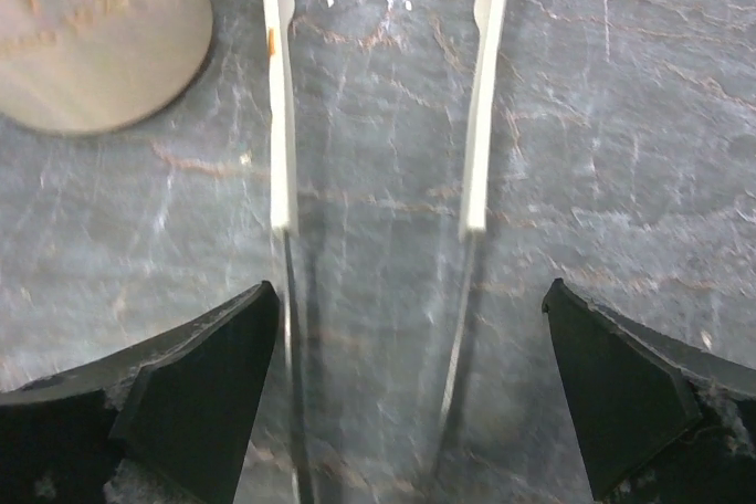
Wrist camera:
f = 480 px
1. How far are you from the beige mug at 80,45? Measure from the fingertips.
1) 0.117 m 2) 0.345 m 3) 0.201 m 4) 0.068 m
1
